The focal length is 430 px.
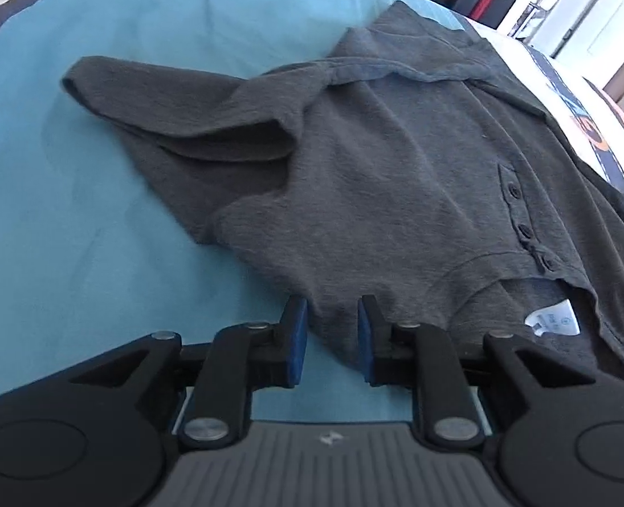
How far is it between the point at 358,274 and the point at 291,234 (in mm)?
34

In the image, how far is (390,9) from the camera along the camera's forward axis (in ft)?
1.363

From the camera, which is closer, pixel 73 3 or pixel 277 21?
pixel 73 3

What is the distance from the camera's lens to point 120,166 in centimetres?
20.6

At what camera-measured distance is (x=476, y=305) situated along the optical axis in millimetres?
191

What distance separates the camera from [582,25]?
2.102 meters

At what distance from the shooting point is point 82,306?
0.162 meters

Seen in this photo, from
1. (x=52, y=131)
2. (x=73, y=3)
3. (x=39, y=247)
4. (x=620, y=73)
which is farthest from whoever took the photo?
(x=620, y=73)

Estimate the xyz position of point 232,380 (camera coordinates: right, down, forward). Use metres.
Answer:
(-0.015, 0.024, 0.078)

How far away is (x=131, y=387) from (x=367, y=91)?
0.259m

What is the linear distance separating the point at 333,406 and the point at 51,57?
0.282 metres

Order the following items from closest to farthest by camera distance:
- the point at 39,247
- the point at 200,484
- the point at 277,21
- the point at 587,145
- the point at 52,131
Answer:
the point at 200,484, the point at 39,247, the point at 52,131, the point at 277,21, the point at 587,145

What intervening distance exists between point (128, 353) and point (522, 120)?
390 millimetres

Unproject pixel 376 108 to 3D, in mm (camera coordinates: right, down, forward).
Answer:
(44, -97, 272)

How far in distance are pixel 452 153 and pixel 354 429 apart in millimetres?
253

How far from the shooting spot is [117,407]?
0.067 metres

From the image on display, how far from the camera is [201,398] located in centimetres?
7.2

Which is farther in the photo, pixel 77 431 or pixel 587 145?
pixel 587 145

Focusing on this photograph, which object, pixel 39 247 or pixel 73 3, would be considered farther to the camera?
pixel 73 3

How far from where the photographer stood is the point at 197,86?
22.7 centimetres

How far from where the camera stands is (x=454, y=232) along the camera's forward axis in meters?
0.211

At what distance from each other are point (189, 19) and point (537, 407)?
1.197 feet

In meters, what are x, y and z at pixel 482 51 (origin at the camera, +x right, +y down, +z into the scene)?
(0.204, -0.238, 0.436)
